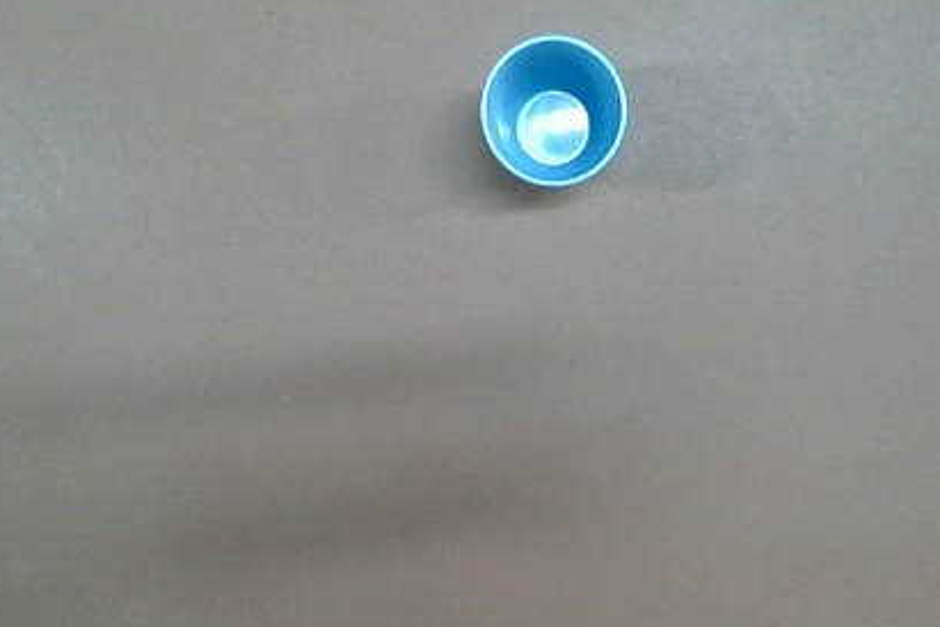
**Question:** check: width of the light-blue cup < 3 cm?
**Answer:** Nope.

